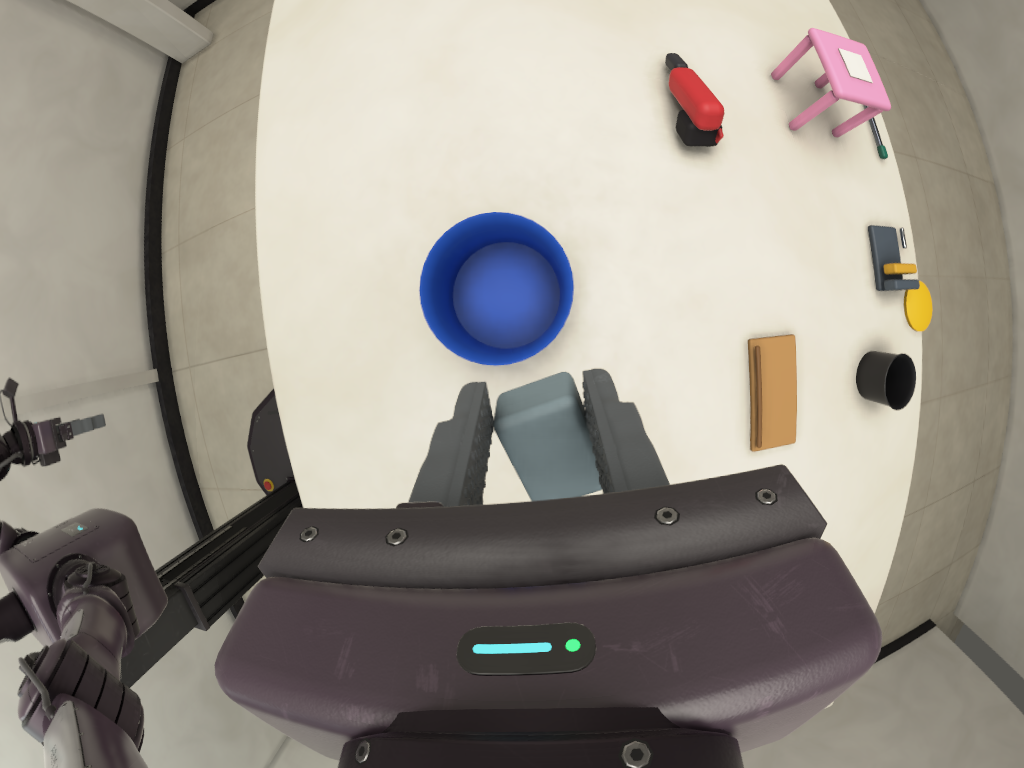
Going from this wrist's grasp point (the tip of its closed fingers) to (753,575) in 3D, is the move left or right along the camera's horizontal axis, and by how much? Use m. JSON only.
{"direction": "right", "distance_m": 0.027}

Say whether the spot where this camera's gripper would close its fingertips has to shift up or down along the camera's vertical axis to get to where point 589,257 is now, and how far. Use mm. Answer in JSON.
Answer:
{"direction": "up", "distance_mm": 185}

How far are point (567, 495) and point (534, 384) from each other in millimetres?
50

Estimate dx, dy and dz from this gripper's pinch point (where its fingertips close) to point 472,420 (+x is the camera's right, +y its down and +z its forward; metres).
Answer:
(-0.023, 0.007, -0.030)

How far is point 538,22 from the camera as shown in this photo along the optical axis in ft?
1.593

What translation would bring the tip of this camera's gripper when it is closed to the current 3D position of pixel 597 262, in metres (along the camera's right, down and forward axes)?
(0.111, -0.178, 0.383)

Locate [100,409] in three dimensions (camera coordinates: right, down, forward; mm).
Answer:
(-1748, 108, 1074)

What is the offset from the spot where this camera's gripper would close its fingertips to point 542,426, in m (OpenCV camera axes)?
(0.002, 0.011, -0.010)

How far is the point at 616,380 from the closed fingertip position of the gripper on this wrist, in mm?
431

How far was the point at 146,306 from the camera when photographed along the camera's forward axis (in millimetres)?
1352

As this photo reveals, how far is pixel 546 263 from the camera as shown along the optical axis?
0.547 m

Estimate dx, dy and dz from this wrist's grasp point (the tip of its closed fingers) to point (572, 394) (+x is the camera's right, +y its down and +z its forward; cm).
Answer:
(1.3, -0.1, -1.1)

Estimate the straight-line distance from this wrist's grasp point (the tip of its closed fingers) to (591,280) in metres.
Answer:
0.429

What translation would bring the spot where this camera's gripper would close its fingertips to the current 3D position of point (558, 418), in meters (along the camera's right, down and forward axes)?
(0.007, 0.008, -0.012)

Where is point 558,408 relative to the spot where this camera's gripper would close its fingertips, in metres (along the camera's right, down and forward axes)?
(0.007, 0.004, -0.013)

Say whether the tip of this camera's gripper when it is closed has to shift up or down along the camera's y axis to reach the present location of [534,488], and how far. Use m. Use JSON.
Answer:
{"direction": "down", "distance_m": 0.039}

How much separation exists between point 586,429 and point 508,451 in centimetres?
3.2

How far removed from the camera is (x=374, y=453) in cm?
62.0

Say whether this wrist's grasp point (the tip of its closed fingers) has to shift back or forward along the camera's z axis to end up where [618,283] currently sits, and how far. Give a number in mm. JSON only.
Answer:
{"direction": "forward", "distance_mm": 386}
